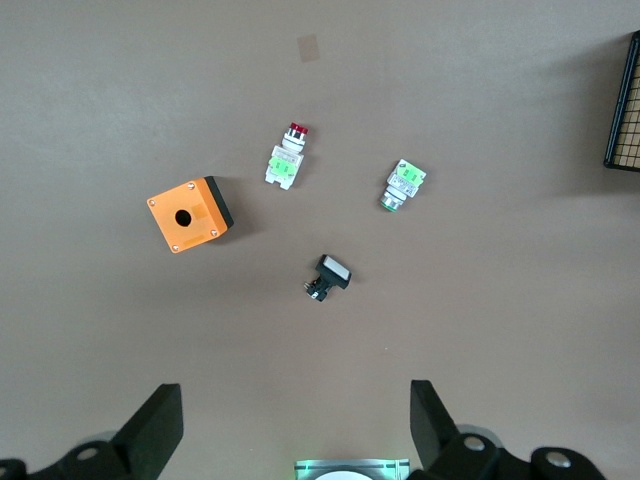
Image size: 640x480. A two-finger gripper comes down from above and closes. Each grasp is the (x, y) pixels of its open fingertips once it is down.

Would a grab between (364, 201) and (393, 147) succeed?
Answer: No

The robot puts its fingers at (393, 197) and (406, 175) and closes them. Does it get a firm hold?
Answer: No

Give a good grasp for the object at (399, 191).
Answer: [[380, 175], [417, 197]]

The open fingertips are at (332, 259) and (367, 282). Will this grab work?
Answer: No

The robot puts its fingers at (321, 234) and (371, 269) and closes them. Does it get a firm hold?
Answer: No

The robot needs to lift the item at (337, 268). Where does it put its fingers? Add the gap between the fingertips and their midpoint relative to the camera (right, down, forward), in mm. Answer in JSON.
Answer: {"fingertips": [[323, 283], [343, 257]], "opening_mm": 49, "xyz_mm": [14, 37, 552]}

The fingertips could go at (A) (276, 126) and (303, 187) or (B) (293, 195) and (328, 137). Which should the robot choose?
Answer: A

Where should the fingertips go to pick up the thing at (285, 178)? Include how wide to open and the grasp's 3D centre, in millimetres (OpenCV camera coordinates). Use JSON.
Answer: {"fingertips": [[269, 147], [309, 163]], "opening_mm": 57, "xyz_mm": [-45, -117, 512]}

